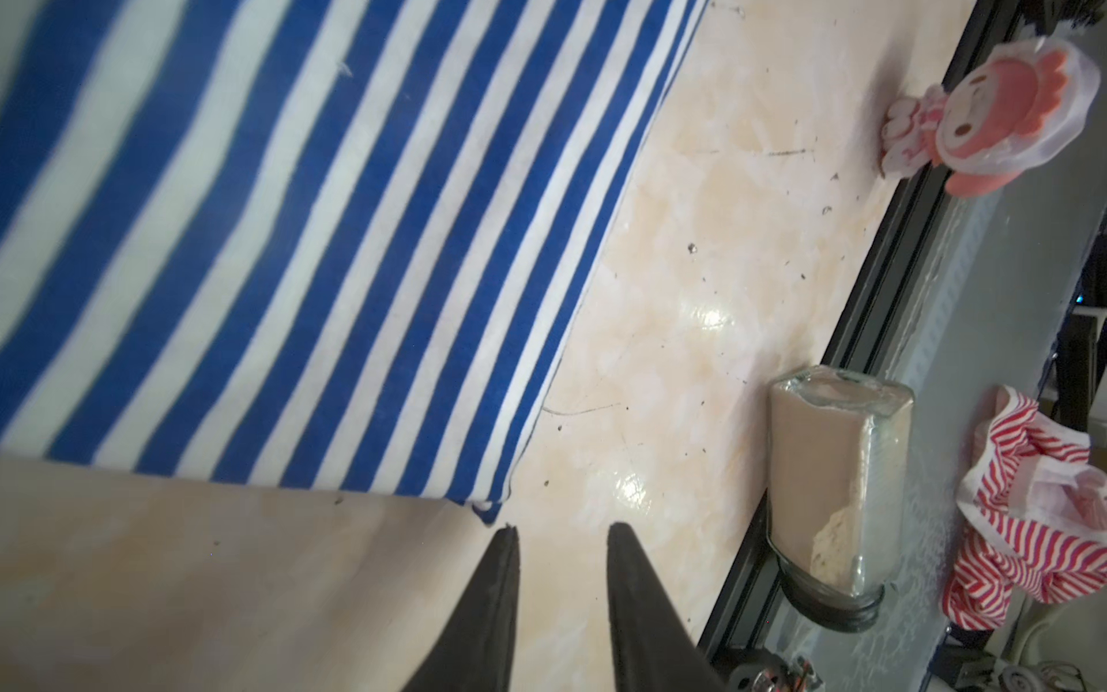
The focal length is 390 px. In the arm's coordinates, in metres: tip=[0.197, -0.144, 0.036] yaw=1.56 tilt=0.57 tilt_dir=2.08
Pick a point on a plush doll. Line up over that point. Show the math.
Plush doll: pixel (1012, 113)
Spot straight below the gripper: (512, 494)
Error right in the image ≈ 0.195 m
Error up in the image ≈ 0.118 m
Image right, in the arm's axes = (cos(yaw), sin(yaw)) = (cos(1.56), sin(1.56)) = (0.011, 1.000)
Image up, in the arm's axes = (-sin(yaw), cos(yaw)) = (-1.000, 0.011)
Move = error right * image right + error up * image up = 0.195 * (0.011, 1.000) + 0.118 * (-1.000, 0.011) = (-0.116, 0.196) m
Goal = tip + move = (0.197, -0.144) + (-0.116, 0.196) = (0.081, 0.052) m
Length of the move = sqrt((-0.116)^2 + 0.196^2) = 0.228 m
Lined up to begin with (within 0.02 m)? 0.228 >= 0.02, so no
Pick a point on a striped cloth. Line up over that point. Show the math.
Striped cloth: pixel (309, 195)
Spot straight below the gripper: (512, 494)
Error right in the image ≈ -0.045 m
Error up in the image ≈ 0.078 m
Image right, in the arm's axes = (cos(yaw), sin(yaw)) = (cos(1.56), sin(1.56)) = (0.011, 1.000)
Image up, in the arm's axes = (-sin(yaw), cos(yaw)) = (-1.000, 0.011)
Move = error right * image right + error up * image up = -0.045 * (0.011, 1.000) + 0.078 * (-1.000, 0.011) = (-0.078, -0.044) m
Goal = tip + move = (0.197, -0.144) + (-0.078, -0.044) = (0.119, -0.188) m
Length of the move = sqrt((-0.078)^2 + (-0.044)^2) = 0.090 m
Lined up to begin with (within 0.02 m)? 0.090 >= 0.02, so no
